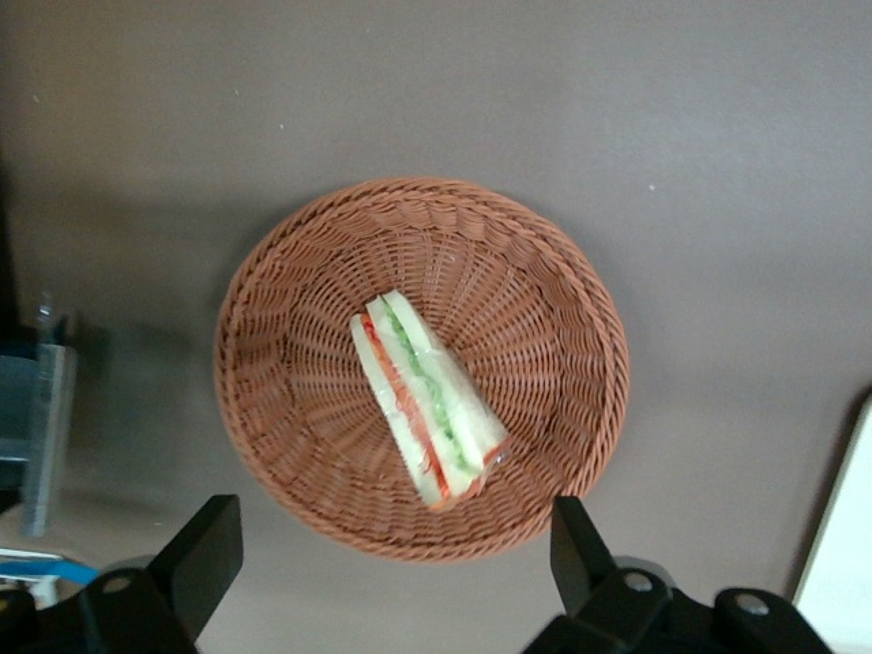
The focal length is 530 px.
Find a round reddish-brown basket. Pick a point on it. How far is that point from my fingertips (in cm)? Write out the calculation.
Where the fingertips would meet: pixel (400, 503), depth ≈ 16.3 cm
Round reddish-brown basket: pixel (545, 273), depth ≈ 36.1 cm
Forward = object depth - fingertip depth = 36.1 - 16.3 = 19.8 cm
Right of the fingertips ≈ 8.4 cm
Down from the fingertips ≈ -9.4 cm
Distance = √(forward² + right² + down²) = √(19.8² + 8.4² + (-9.4)²) = 23.5 cm
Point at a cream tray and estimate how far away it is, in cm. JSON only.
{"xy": [842, 547], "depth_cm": 44.3}
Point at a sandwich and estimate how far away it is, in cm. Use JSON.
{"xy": [428, 403], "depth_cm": 32.9}
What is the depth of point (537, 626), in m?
0.50
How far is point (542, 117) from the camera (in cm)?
36.3
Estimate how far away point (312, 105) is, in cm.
37.1
